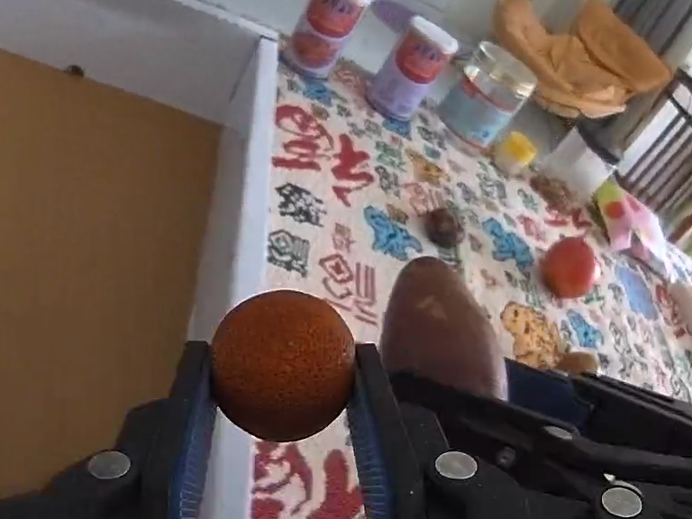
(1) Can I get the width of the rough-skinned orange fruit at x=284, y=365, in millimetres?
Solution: Around 29 millimetres, I'd say.
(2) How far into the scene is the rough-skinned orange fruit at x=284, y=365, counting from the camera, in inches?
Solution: Its depth is about 4.2 inches.
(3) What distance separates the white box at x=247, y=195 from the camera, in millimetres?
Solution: Roughly 300 millimetres from the viewpoint.
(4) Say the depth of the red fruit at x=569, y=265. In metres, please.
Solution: I'd estimate 0.529 metres.
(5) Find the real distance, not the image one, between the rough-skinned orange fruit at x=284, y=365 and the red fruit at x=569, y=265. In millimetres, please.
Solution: The distance is about 523 millimetres.
